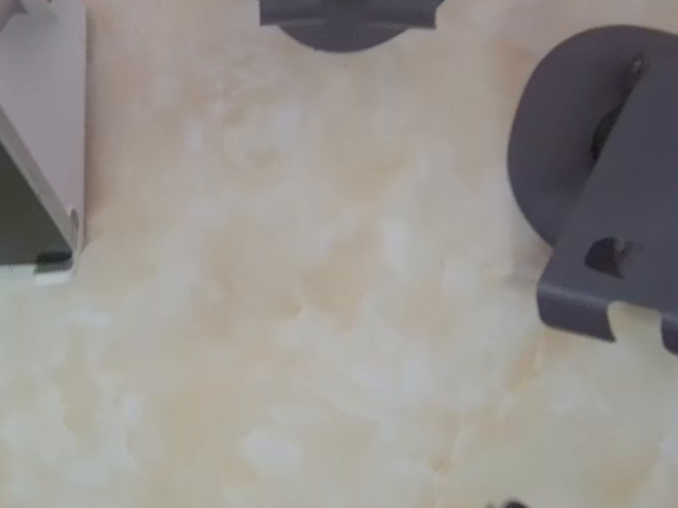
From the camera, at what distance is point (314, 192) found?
25.4cm

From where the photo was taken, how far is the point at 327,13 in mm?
220

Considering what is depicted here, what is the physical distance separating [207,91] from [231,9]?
0.033 m

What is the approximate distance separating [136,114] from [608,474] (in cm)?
19.7

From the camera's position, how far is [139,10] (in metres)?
0.257

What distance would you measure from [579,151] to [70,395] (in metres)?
0.200

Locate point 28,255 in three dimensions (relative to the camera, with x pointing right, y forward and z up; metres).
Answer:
(-0.110, 0.225, -0.001)

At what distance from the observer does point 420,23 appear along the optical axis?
21.9 centimetres

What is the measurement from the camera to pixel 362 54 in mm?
258

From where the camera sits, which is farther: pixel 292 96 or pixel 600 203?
pixel 292 96

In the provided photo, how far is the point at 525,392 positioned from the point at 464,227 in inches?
2.11

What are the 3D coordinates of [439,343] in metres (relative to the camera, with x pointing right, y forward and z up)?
(0.031, 0.251, -0.027)

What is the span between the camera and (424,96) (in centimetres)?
25.8

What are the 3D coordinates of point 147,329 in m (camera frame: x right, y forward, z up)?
(-0.072, 0.247, -0.026)

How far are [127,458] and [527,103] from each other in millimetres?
187

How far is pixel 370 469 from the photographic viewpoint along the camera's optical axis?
247mm

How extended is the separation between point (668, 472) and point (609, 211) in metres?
0.083

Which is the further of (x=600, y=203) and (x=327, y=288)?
(x=327, y=288)

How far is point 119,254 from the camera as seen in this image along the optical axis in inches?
9.79

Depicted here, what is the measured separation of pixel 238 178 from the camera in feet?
0.829
